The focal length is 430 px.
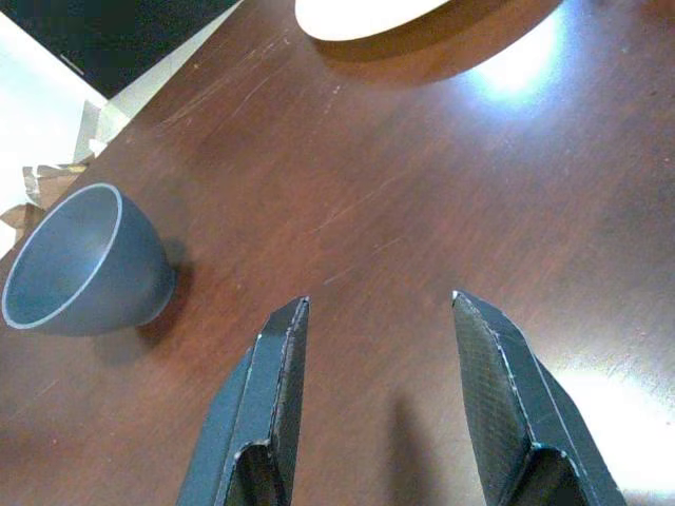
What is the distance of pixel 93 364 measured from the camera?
289 millimetres

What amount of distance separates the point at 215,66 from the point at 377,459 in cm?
37.9

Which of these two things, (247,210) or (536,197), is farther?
(247,210)

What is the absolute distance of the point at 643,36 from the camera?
196 millimetres

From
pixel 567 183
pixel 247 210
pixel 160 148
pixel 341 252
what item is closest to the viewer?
pixel 567 183

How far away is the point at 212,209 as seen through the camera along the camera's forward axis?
11.99 inches

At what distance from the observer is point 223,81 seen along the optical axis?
0.391m

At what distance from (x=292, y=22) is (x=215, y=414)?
0.384 meters

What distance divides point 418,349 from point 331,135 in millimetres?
156

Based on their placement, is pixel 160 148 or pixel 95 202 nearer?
pixel 95 202

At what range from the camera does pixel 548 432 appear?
6.6cm

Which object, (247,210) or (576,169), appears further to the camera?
(247,210)

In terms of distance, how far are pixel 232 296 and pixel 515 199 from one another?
0.163m

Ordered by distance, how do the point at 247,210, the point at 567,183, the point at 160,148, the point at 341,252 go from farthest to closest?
the point at 160,148, the point at 247,210, the point at 341,252, the point at 567,183

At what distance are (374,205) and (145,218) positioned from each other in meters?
0.141

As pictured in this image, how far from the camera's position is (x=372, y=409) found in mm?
179

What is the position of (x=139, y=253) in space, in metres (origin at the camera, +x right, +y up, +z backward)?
(-0.112, -0.003, -0.243)

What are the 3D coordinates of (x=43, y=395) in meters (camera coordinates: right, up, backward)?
(-0.205, -0.103, -0.299)

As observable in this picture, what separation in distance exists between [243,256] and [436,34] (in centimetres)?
18.6

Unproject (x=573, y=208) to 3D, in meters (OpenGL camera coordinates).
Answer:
(0.096, 0.017, -0.173)

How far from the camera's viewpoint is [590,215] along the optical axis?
168 millimetres

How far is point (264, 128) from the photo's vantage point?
12.63 inches

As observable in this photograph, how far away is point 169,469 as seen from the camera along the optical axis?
0.219 meters
